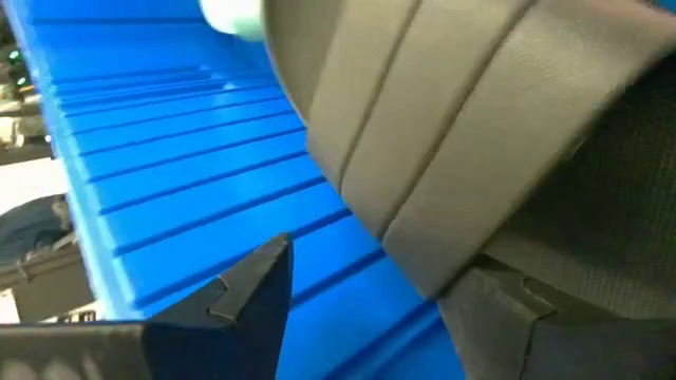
How far is the bin at [195, 179] from where the fingertips are, in centimetres? Digits only.
11.7
